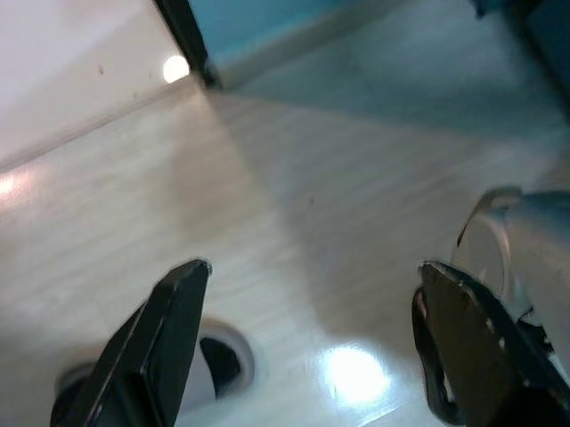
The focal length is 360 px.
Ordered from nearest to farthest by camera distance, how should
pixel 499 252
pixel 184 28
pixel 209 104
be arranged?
pixel 499 252, pixel 184 28, pixel 209 104

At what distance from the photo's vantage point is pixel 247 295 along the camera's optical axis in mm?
523

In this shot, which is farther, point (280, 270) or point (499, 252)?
point (280, 270)

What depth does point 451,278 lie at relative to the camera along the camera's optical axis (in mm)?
90

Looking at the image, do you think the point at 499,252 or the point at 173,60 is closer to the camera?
the point at 499,252

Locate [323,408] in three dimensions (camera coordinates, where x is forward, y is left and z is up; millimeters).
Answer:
(505, -50, -277)

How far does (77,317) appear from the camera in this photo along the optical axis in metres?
0.531

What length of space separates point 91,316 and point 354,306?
384 millimetres

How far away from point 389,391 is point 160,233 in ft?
1.310

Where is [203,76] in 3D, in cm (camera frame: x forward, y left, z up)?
(54.4, 12.6, 20.1)

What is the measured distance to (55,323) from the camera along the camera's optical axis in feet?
1.745

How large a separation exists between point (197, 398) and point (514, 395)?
48.1 centimetres

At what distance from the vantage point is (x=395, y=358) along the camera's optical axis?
509mm

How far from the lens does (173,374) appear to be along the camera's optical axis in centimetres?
7.9

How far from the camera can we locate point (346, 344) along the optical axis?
514 millimetres

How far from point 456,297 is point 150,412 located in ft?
0.234

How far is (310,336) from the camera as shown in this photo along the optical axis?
0.516m

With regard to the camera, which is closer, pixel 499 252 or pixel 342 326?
pixel 499 252

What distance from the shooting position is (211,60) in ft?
1.660

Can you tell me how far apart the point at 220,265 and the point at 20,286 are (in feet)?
0.992

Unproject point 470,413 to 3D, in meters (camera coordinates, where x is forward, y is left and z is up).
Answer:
(0.079, -0.040, -0.045)

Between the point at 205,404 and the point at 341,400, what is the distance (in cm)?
18.6

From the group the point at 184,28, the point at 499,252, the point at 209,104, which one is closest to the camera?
the point at 499,252
